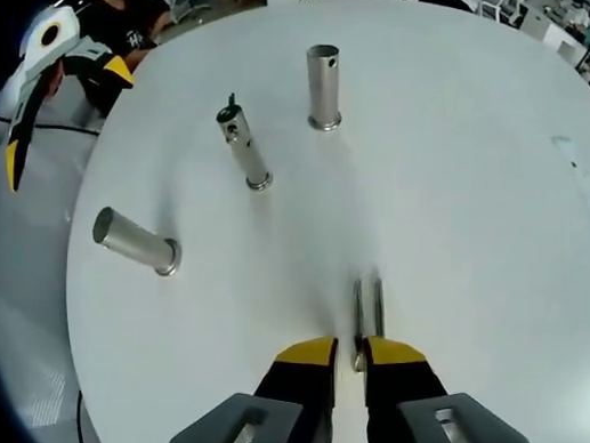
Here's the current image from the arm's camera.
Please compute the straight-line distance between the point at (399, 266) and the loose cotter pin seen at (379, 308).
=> approximately 27 mm
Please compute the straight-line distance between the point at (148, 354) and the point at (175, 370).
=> approximately 25 mm
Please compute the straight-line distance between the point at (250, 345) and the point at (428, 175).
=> approximately 158 mm
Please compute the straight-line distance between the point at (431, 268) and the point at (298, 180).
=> approximately 101 mm
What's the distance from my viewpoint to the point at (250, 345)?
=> approximately 123 mm
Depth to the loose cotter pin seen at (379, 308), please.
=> approximately 119 mm
